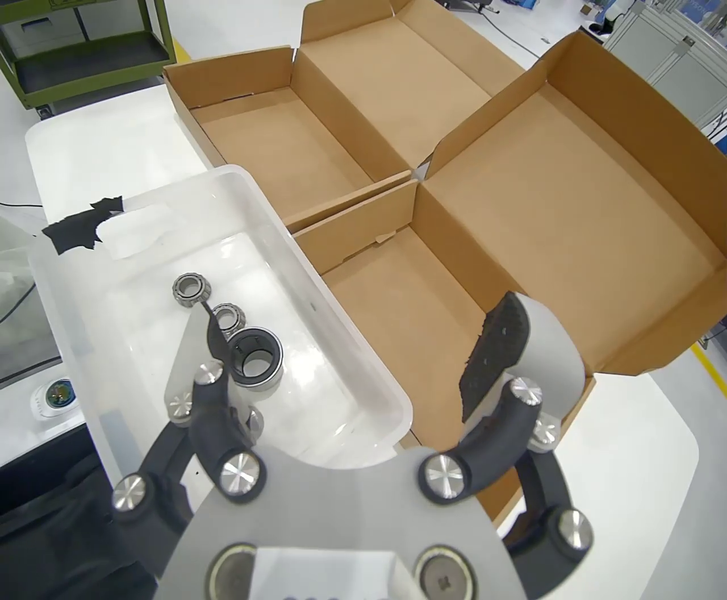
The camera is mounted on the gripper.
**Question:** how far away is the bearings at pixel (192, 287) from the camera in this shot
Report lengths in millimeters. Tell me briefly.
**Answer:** Roughly 307mm from the viewpoint.

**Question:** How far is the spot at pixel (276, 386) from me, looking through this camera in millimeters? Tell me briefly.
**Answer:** Around 291mm.

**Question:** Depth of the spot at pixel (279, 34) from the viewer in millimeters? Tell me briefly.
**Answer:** I'd estimate 1569mm.

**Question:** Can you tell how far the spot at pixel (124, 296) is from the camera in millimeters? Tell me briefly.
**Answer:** Its depth is about 295mm.

